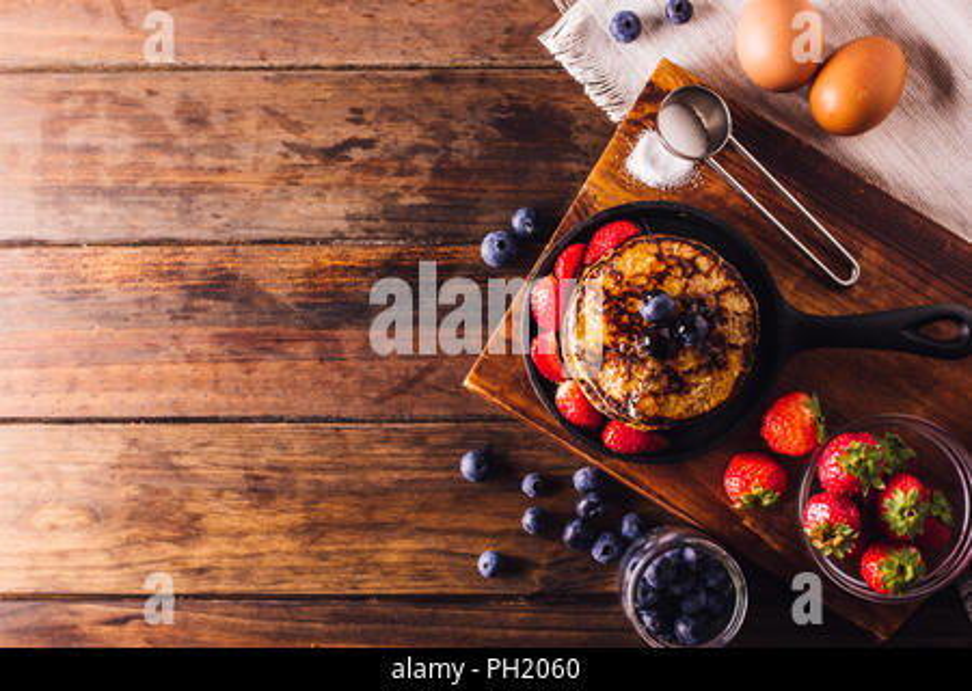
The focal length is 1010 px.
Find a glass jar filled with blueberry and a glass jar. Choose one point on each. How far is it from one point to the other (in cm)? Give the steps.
Glass jar filled with blueberry: at (681, 590), depth ≈ 51.3 cm
Glass jar: at (668, 545), depth ≈ 52.0 cm
Offset across the image ≈ 2.3 cm
Depth offset = 52.0 − 51.3 = 0.7 cm
Total distance = √(offset across the image² + depth offset²) = √(2.3² + 0.7²) = 2.4 cm
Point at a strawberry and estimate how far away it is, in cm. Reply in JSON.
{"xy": [860, 463], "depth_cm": 46.3}
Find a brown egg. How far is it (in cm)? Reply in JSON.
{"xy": [858, 85], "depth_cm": 49.2}
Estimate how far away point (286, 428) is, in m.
0.569
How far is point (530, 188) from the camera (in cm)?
56.3
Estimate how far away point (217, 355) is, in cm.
57.0
